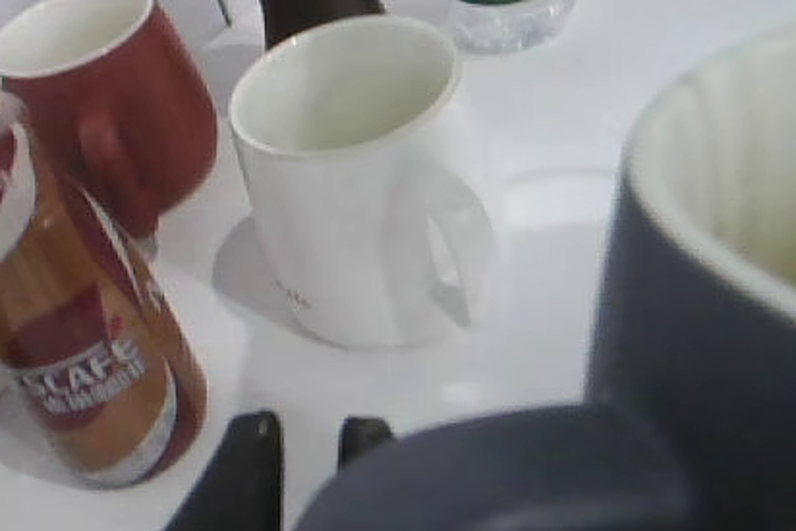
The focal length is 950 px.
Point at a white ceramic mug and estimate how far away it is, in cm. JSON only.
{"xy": [354, 176], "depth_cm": 29.3}
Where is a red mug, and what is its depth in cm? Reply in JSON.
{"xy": [103, 89], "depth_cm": 39.8}
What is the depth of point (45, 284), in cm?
27.5
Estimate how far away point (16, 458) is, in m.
0.348
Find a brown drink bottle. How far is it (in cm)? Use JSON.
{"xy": [37, 302], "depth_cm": 27.6}
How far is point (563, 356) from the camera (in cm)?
31.5
